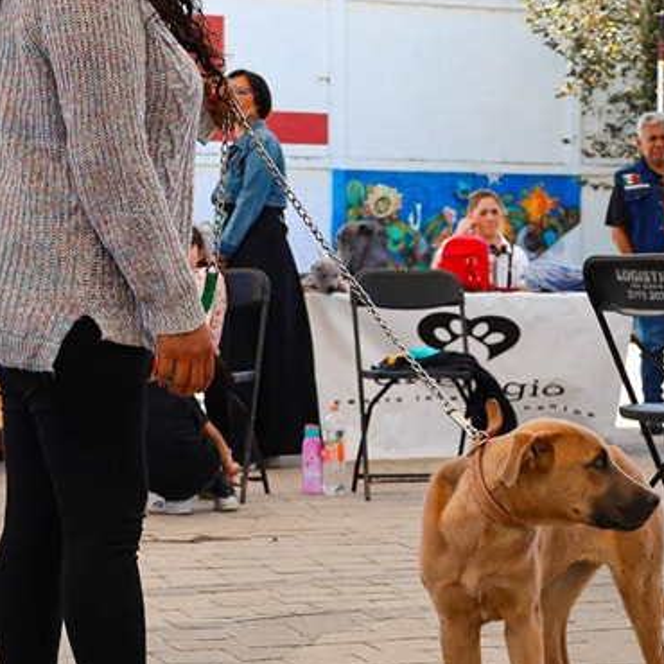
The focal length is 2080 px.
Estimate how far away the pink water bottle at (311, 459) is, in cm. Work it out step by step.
Edges: (311, 423), (313, 495)
Physical size: about 34.9 cm
Size in pixels = sqrt((313 - 311)^2 + (495 - 423)^2) = 72 px
Distance from the camera = focal length * physical size / size in pixels = 2080 * 34.9 / 72 = 1008.2 cm
